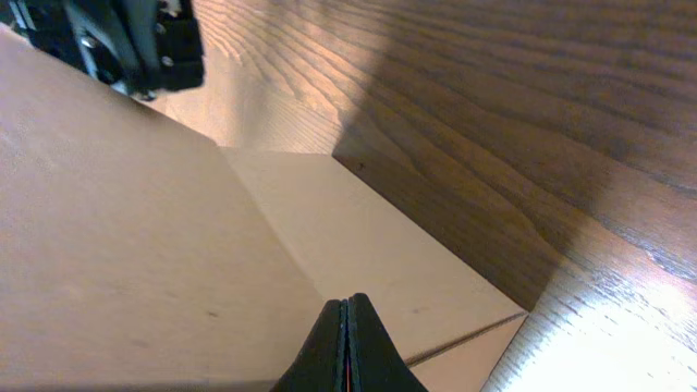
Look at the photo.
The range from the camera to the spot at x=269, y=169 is 24 cm.
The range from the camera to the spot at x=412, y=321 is 14 cm.
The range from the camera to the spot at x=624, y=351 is 14 cm.
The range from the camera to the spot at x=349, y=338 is 7 cm.
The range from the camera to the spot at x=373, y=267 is 16 cm.
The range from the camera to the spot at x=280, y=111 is 38 cm.
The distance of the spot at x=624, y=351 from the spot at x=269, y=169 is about 20 cm.
